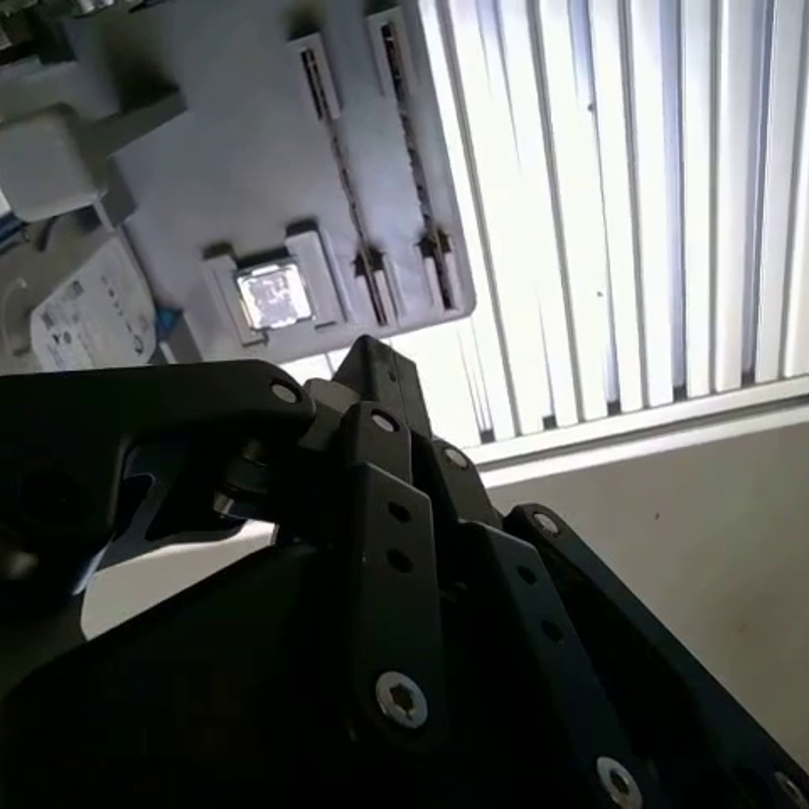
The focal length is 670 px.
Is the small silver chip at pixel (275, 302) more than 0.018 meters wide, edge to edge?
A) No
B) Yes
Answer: B) Yes
